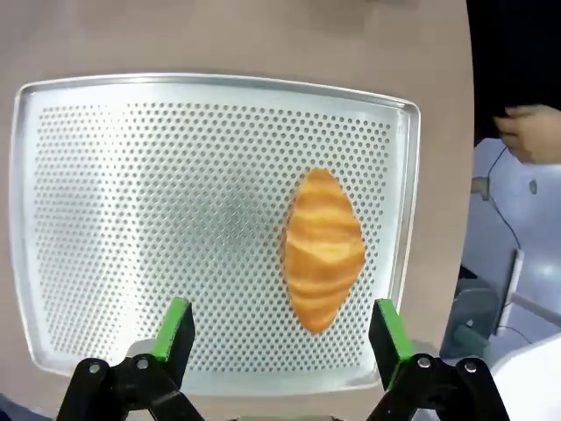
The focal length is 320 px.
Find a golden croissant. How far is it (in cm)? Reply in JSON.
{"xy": [324, 253], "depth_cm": 24.4}
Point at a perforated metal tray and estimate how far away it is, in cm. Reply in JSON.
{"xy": [154, 183], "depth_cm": 26.7}
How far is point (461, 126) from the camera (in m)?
0.303
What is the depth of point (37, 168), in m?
0.245
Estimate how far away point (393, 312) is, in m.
0.117
